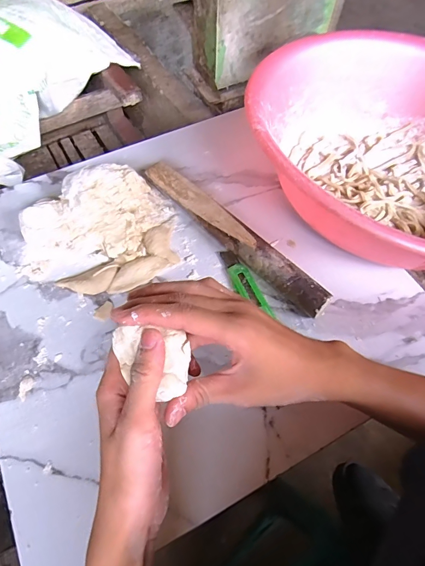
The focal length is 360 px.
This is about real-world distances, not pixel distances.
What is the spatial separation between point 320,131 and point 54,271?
454 millimetres

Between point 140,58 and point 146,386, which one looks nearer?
point 146,386

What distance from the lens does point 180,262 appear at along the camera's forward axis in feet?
1.49

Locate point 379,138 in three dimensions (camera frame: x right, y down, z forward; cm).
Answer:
(27.4, -23.7, 59.0)

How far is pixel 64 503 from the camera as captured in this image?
0.33 metres

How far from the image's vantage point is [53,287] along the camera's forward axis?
43.8 cm

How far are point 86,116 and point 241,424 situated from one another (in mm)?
1000

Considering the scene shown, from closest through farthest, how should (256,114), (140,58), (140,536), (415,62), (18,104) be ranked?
(140,536) → (256,114) → (415,62) → (18,104) → (140,58)

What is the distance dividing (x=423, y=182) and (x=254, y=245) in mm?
294

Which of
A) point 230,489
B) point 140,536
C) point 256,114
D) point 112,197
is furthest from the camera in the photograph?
point 112,197

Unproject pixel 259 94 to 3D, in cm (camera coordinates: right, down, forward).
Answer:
(5.7, -23.0, 43.7)

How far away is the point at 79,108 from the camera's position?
1.00 m

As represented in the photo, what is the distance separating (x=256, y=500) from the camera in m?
1.08

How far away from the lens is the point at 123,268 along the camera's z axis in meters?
0.44

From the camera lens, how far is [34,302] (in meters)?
0.43

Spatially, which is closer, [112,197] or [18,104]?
[112,197]

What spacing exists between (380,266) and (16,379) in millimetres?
436

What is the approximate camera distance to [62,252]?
1.497 feet

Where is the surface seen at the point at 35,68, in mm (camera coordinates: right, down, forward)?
(-400, -485, 814)

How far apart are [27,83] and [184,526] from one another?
913 millimetres

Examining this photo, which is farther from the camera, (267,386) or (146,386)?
(267,386)

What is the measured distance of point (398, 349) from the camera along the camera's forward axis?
1.323ft

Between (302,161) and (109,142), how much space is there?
31.89 inches
